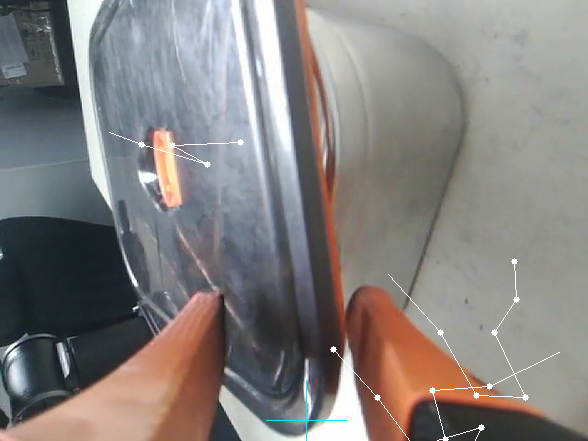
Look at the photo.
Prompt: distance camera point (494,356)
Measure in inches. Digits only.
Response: 5.7

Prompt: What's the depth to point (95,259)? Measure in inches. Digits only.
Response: 56.3

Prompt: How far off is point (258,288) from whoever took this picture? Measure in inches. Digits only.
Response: 4.2

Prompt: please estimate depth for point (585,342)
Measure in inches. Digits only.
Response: 4.7

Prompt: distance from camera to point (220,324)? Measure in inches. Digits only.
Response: 4.3

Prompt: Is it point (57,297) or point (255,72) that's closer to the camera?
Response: point (255,72)

